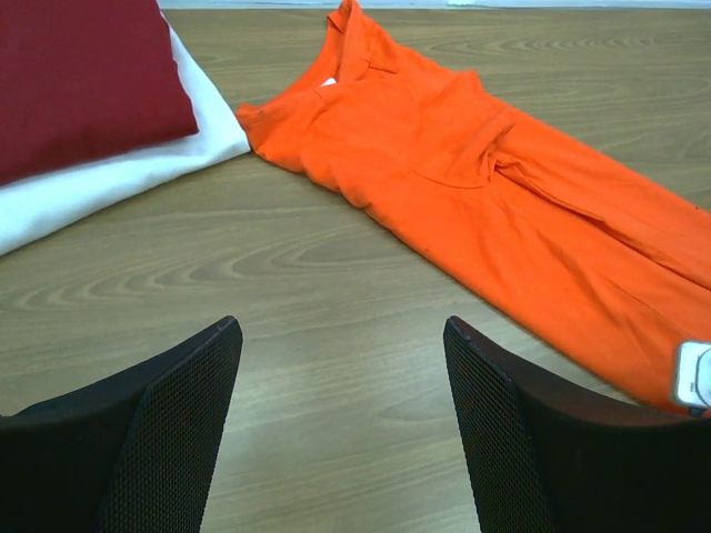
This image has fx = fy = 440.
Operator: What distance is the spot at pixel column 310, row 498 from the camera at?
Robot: I'd estimate 32.1 cm.
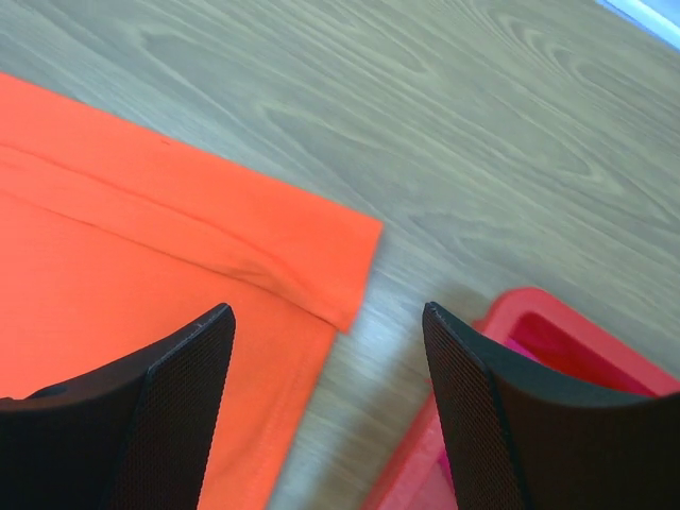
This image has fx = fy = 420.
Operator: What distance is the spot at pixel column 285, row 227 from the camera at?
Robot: I'd estimate 29.6 cm.
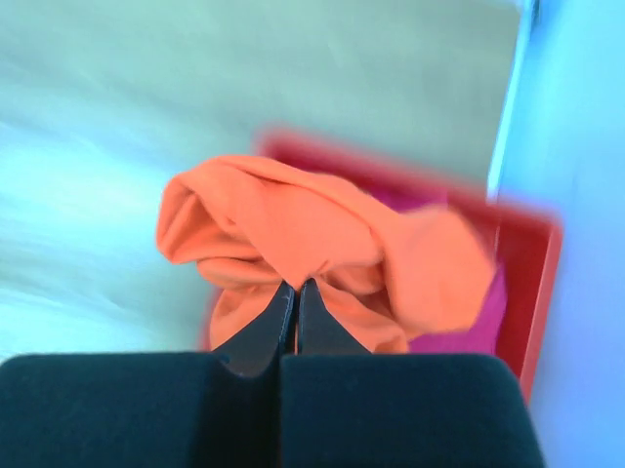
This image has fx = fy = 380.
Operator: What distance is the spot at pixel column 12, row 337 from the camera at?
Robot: I'd estimate 37.2 cm.
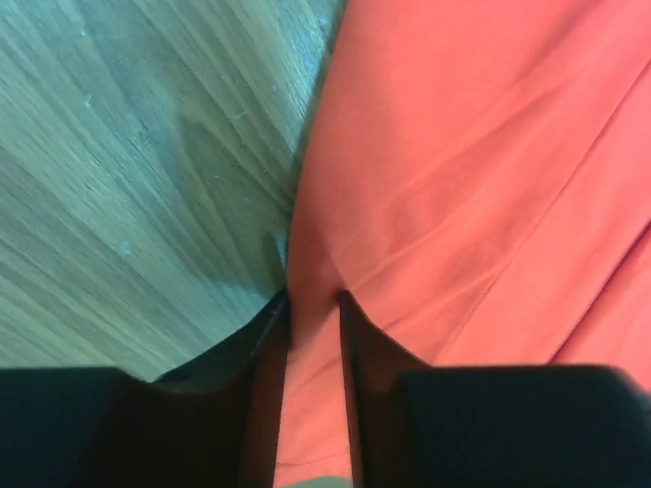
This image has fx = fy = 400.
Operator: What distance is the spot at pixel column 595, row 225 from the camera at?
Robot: I'd estimate 16.0 cm.
